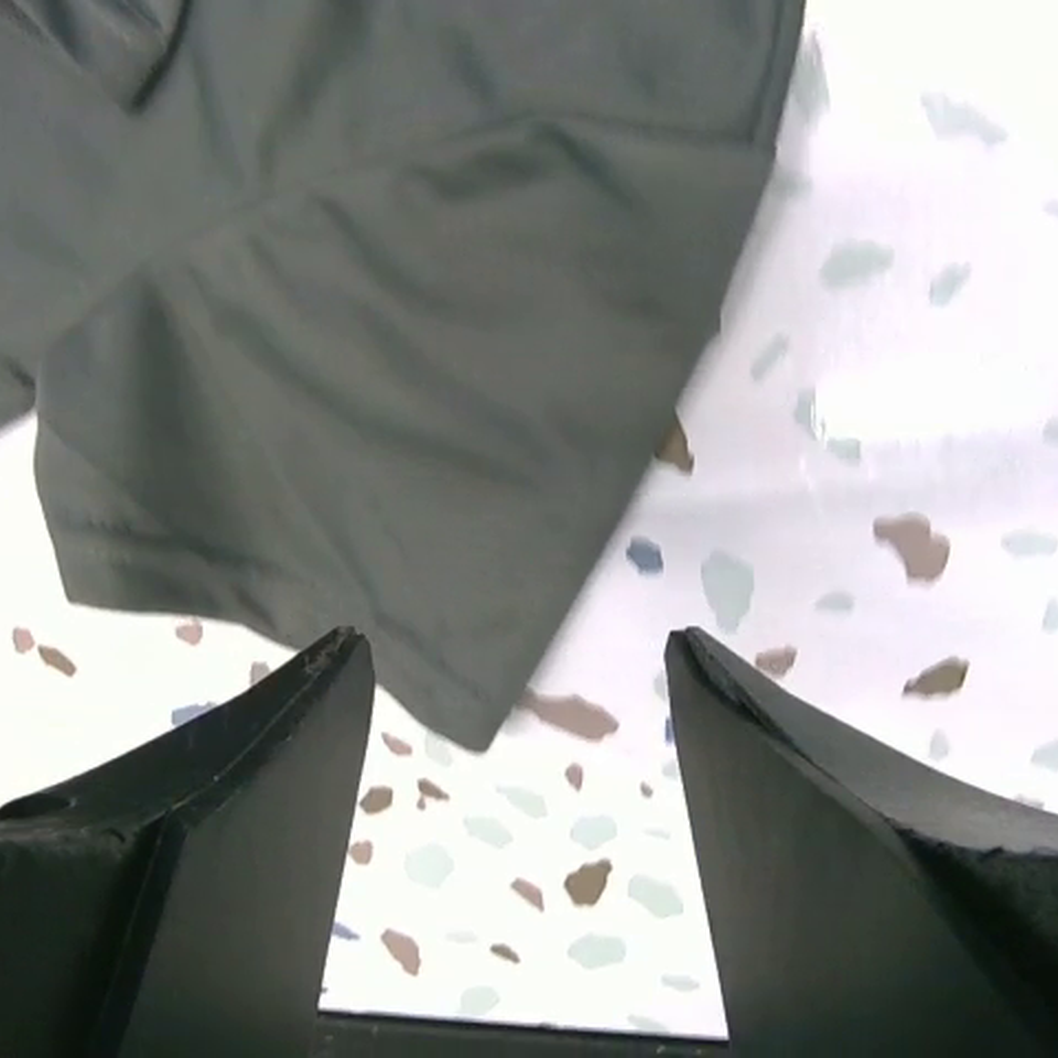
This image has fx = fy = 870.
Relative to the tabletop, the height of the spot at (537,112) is zero centimetres.
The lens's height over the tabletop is twenty centimetres.
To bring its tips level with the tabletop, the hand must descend seven centimetres.
